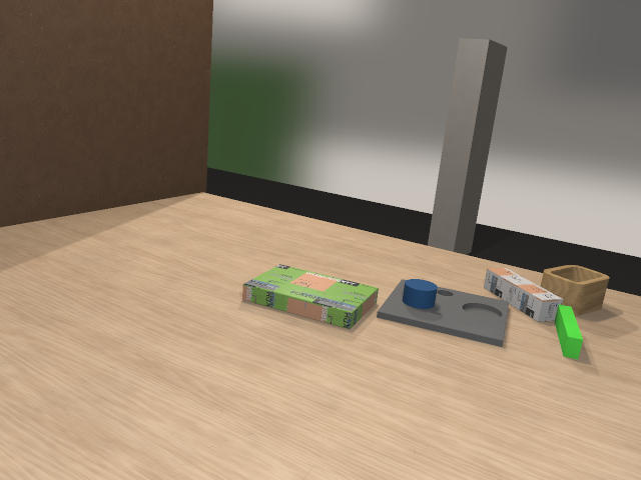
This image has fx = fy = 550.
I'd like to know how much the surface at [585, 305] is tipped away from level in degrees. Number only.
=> 90
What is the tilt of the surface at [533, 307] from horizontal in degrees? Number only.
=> 90
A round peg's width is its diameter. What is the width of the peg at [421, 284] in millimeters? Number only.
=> 42
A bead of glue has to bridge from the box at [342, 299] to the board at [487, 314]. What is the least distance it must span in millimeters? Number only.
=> 12
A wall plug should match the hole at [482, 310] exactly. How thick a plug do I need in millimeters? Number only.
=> 50
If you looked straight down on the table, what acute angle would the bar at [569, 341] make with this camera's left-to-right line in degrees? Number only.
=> 73
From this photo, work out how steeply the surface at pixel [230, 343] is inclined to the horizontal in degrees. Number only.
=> 0
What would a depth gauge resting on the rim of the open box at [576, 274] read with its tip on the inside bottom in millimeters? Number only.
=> 38
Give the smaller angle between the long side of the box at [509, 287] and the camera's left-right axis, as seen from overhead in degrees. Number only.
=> 71
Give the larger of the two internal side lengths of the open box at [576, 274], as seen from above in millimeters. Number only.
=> 71
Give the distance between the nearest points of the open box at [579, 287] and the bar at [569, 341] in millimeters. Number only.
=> 34
